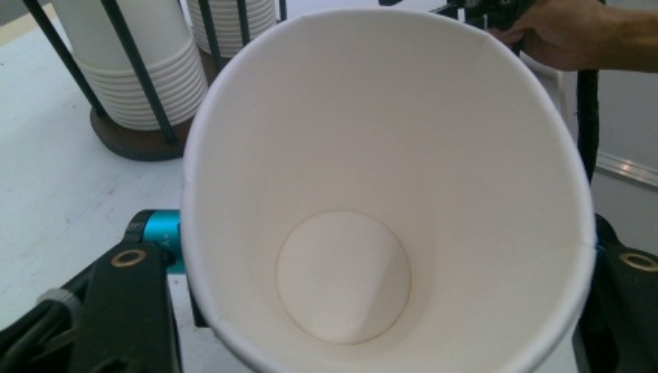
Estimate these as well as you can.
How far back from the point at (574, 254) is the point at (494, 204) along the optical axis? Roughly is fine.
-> 0.02m.
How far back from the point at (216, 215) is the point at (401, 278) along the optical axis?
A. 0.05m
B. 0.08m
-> A
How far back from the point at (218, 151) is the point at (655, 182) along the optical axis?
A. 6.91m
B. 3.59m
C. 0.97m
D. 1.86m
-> C
